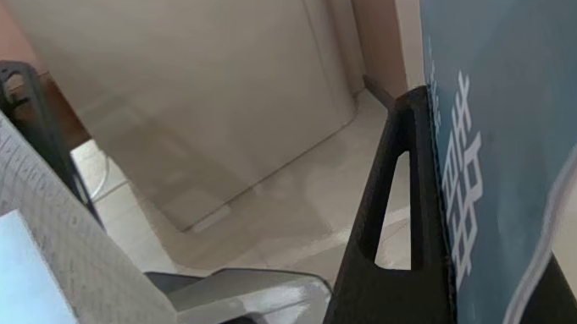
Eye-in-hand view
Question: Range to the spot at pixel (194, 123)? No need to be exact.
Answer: It's roughly 933 mm from the lens.

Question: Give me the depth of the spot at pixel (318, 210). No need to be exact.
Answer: It's roughly 1021 mm from the lens.

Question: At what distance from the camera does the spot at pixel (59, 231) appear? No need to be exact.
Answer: Estimated at 386 mm.

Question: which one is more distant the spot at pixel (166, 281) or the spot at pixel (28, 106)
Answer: I think the spot at pixel (166, 281).

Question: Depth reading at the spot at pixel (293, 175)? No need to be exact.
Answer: That's 1079 mm.

